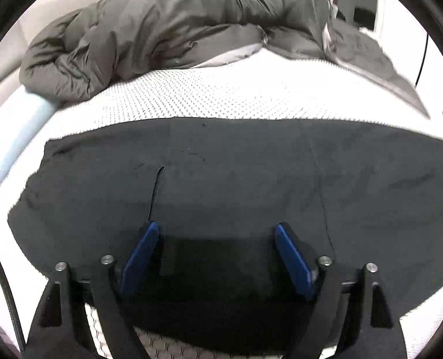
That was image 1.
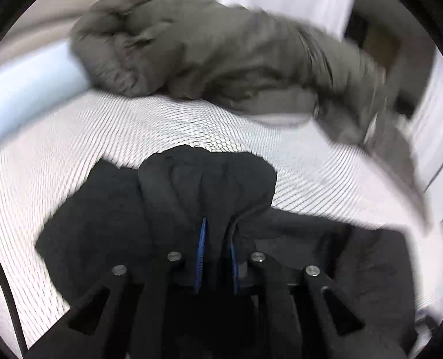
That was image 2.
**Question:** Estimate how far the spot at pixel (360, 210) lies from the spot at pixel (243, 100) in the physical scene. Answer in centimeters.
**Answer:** 38.5 centimetres

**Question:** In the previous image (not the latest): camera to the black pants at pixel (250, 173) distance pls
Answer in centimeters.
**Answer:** 16.2 centimetres

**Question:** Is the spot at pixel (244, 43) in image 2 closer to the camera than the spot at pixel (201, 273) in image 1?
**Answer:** Nope

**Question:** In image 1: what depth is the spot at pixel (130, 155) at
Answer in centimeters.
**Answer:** 17.6 centimetres

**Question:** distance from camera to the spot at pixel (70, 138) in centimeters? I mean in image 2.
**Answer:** 21.2 centimetres

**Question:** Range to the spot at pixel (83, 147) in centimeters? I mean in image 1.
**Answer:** 19.3 centimetres

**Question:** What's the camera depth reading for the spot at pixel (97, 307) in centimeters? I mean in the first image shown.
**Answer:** 3.8 centimetres

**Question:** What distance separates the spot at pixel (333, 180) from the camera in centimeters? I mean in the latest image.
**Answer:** 35.6 centimetres

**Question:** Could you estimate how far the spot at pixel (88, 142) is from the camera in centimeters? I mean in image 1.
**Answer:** 20.0 centimetres

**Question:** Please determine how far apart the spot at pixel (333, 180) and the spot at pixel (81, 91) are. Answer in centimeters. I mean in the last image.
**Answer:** 67.0 centimetres

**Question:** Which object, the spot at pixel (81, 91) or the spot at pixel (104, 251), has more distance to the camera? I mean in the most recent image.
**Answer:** The spot at pixel (81, 91)

